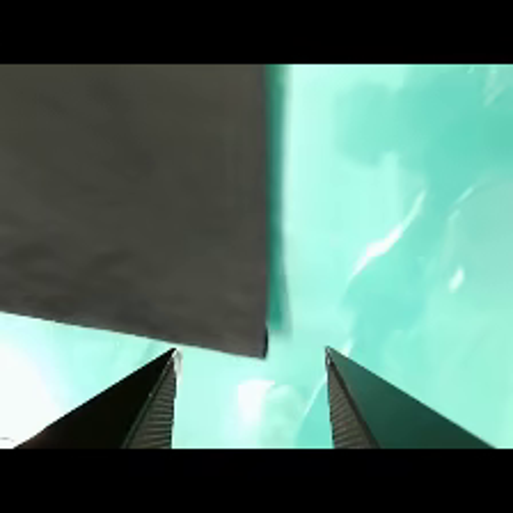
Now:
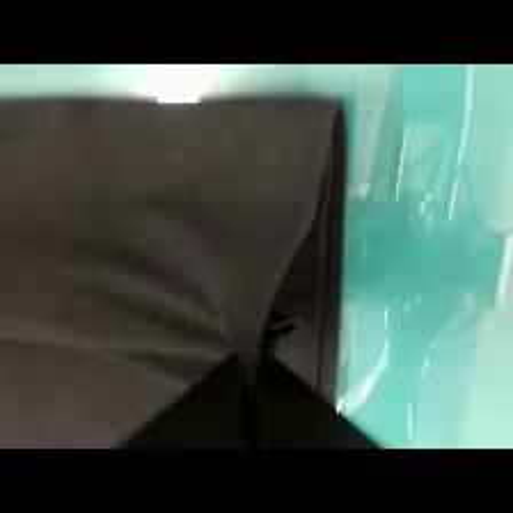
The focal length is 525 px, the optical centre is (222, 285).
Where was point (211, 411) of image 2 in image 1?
on the gripper
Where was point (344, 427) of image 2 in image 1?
on the gripper
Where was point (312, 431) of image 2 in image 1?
on the gripper
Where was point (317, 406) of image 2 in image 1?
on the gripper
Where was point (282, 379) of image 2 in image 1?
on the gripper
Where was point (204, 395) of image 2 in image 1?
on the gripper
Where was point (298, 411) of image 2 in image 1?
on the gripper
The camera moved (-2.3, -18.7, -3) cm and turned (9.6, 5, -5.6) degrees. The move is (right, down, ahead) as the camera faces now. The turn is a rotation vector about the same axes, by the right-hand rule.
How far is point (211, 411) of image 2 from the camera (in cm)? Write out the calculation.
In image 1: it moves with the camera, so can't triangulate
Estimated depth ≈ 11.9 cm
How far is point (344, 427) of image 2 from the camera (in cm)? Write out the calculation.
In image 1: it moves with the camera, so can't triangulate
Estimated depth ≈ 11.2 cm
